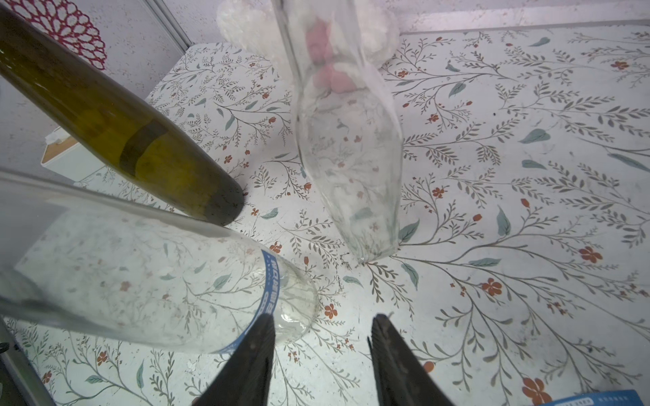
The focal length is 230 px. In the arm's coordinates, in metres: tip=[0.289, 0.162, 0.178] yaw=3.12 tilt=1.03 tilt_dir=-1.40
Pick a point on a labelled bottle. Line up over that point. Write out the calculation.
Labelled bottle: at (123, 130)
Going straight down, the gripper lands at: (371, 338)
Error right in the image ≈ -0.196 m
Error up in the image ≈ 0.155 m
Image right, in the arm's axes = (cos(yaw), sin(yaw)) = (cos(3.12), sin(3.12)) = (-1.000, 0.022)
Image up, in the arm's axes = (-sin(yaw), cos(yaw)) = (-0.022, -1.000)
Move = error right * image right + error up * image up = -0.196 * (-1.000, 0.022) + 0.155 * (-0.022, -1.000) = (0.193, -0.159) m
Goal = tip + move = (0.289, 0.162) + (0.193, -0.159) = (0.482, 0.003) m
Distance to move = sqrt(0.193^2 + (-0.159)^2) = 0.250 m
Lined up already (within 0.02 m)? 0.250 >= 0.02, so no
